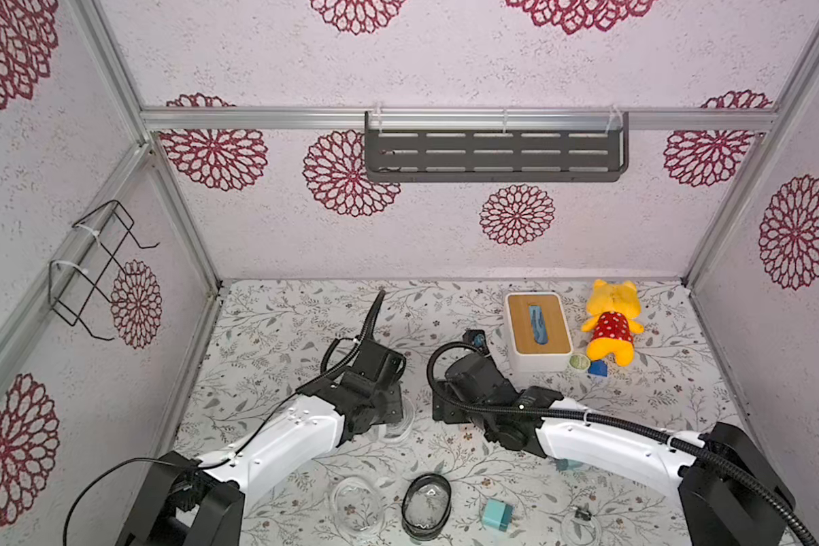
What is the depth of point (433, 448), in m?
0.959
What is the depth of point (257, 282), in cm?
124.1
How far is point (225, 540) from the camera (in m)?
0.451
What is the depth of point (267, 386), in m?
1.052
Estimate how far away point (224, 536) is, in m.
0.445
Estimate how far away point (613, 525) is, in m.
0.868
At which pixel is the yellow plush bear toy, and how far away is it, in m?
(612, 326), 1.063 m
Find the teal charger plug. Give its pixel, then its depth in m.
(497, 513), 0.861 m
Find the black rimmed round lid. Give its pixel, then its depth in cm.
(426, 501), 89.3 cm
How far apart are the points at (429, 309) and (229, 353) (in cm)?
45.6
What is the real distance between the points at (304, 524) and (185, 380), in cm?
46.1
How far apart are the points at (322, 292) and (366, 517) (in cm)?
56.2
